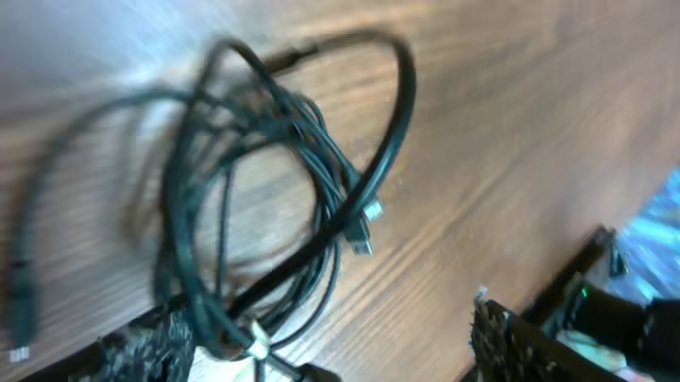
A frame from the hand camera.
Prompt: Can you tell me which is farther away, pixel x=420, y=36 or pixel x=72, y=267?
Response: pixel x=420, y=36

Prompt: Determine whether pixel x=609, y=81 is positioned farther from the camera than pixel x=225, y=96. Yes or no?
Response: Yes

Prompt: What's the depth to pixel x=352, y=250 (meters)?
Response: 0.239

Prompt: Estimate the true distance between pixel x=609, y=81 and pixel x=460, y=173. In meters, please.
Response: 0.304

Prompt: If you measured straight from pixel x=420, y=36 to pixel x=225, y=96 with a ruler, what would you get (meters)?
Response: 0.143

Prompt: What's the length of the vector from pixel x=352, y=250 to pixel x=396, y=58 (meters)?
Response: 0.133

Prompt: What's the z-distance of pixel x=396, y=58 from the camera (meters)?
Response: 0.229

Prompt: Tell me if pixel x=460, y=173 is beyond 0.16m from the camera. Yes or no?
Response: Yes

